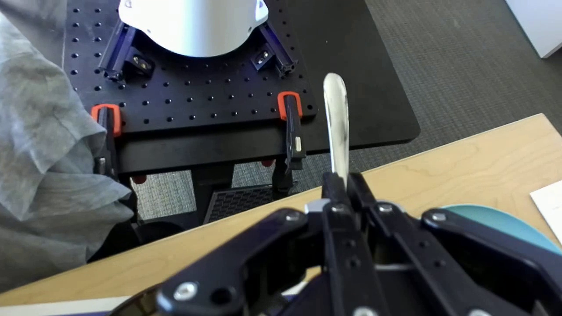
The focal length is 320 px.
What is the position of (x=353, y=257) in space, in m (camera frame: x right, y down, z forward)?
(0.020, 0.028, 0.091)

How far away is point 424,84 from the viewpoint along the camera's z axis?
175.6 centimetres

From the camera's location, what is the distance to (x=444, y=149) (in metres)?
0.429

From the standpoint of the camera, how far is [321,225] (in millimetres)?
122

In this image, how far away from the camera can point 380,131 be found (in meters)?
0.458

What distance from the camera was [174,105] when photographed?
39.3 cm

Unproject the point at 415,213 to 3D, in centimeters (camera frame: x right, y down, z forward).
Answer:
(15.4, 6.3, 37.5)

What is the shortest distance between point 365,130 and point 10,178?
1.267 feet

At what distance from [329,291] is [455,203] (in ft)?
1.217

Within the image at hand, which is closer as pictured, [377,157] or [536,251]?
[536,251]

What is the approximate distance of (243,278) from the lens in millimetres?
94

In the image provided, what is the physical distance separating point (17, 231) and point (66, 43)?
0.257 m

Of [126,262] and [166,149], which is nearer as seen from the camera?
[126,262]

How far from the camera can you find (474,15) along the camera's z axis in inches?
83.23

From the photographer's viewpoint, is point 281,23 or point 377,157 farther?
point 377,157

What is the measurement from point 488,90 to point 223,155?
194.1cm

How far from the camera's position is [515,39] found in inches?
82.67
